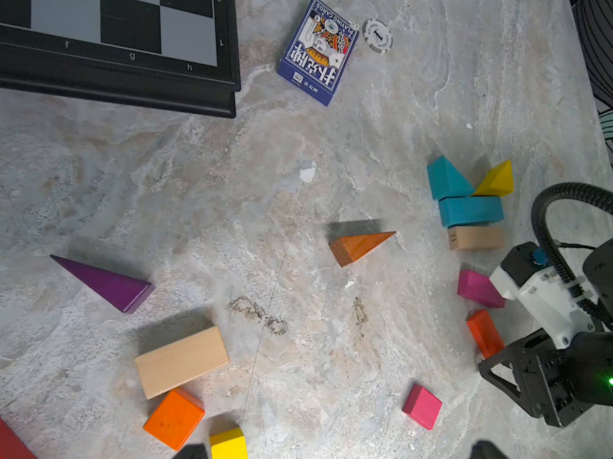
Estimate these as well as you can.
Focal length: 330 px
To slide the pink cube at [421, 406] horizontally in the image until it touches the orange block at [177, 416], which way does the pink cube at [421, 406] move, left or right?
left

Tap the orange block at [177, 416] on its left side, camera view. Does the orange block at [177, 416] end up closer or farther, relative to the pink cube at [421, 406]?
closer

Sorting by position in the frame with the highest in the image listed first, which of the pink cube at [421, 406] or the teal block at [447, 182] comes first?
the teal block

When adding a border on one side to centre the beige block at [181, 361], which side gets the border, right or left?
left

